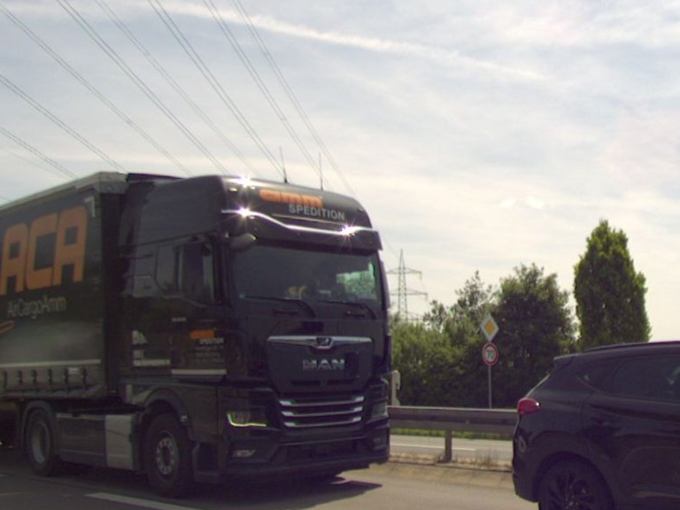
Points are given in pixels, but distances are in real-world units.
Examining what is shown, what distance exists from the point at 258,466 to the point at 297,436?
2.00 ft

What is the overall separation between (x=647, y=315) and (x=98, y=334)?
72.5 feet

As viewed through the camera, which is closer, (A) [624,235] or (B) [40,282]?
(B) [40,282]

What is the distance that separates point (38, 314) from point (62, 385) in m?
1.36

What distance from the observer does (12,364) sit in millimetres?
14015

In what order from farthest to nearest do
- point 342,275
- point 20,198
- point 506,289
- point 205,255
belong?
point 506,289
point 20,198
point 342,275
point 205,255

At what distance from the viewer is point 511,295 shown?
2069 inches

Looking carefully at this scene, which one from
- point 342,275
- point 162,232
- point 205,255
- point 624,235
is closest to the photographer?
point 205,255

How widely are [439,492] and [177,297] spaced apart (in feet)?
12.3

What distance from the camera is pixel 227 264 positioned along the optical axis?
40.5 ft

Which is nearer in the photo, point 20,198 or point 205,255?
point 205,255

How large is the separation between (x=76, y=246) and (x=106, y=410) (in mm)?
2302

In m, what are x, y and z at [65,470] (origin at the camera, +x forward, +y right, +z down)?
(13.28, -3.88, 3.03)

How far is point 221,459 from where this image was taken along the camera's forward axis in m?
9.92

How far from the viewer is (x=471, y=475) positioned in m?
10.9

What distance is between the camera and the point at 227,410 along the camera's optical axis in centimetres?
988

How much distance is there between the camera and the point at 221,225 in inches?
402

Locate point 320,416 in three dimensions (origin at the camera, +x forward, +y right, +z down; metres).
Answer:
(10.43, -0.23, 1.84)

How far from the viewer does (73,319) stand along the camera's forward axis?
496 inches

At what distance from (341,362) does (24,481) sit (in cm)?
551

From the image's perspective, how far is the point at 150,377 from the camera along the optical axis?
11.1 m

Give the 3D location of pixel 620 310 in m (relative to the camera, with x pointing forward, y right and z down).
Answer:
(29.13, 9.52, 1.75)

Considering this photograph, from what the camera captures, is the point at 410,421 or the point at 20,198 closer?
the point at 410,421
